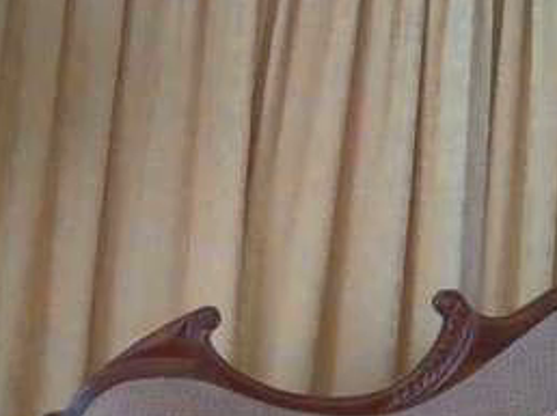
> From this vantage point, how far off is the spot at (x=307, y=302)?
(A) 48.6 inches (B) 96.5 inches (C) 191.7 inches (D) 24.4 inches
(B) 96.5 inches
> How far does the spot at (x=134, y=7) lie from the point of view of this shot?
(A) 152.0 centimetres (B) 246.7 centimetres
(B) 246.7 centimetres
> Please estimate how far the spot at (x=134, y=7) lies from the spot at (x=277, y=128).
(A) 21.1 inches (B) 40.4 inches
(A) 21.1 inches
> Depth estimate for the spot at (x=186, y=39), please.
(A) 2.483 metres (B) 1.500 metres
(A) 2.483 metres
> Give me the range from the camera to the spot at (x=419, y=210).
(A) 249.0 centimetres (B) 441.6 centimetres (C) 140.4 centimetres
(A) 249.0 centimetres
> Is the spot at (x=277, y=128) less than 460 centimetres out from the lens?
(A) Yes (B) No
(A) Yes
